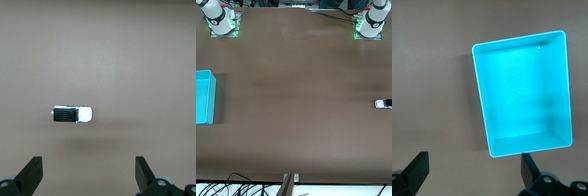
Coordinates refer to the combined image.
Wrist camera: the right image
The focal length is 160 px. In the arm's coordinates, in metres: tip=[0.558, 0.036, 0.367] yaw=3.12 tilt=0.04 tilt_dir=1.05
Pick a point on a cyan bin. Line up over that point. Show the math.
Cyan bin: at (522, 94)
Going straight down, the gripper lands at: (483, 105)
Gap right in the image ≈ 0.124 m
Gap up in the image ≈ 0.017 m
Image right, in the arm's axes = (cos(yaw), sin(yaw)) = (cos(3.12), sin(3.12)) = (-1.000, 0.022)
Image up, in the arm's axes = (-sin(yaw), cos(yaw)) = (-0.022, -1.000)
Move = gap right × image right + gap up × image up = 0.124 × (-1.000, 0.022) + 0.017 × (-0.022, -1.000) = (-0.124, -0.014) m
Target = tip + move = (0.558, 0.036) + (-0.124, -0.014) = (0.434, 0.022) m
Distance to move = √((-0.124)² + (-0.014)²) = 0.125 m
Lined up to begin with (within 0.02 m)? 0.125 ≥ 0.02, so no
